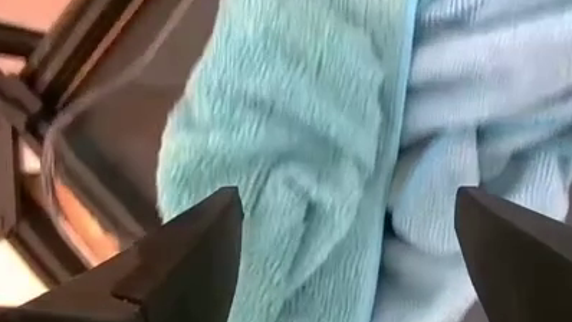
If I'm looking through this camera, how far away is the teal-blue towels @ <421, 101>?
Close to 0.166 meters.

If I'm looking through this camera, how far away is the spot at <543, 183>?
Close to 0.169 meters.

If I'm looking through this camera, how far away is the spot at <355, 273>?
Close to 0.183 meters.

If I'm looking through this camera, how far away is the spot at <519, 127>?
Close to 0.163 meters.

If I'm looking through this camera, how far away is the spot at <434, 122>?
Close to 0.166 meters.

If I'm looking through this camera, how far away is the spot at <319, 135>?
Close to 0.170 meters.

